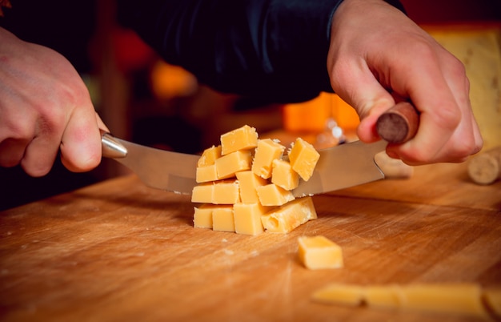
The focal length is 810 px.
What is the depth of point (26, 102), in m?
0.93
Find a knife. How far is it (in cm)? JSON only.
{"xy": [324, 172], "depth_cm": 92.2}
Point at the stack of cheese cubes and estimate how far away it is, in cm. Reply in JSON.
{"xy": [252, 184], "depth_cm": 91.4}
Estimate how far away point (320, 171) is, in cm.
92.4
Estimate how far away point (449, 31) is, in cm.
134.6
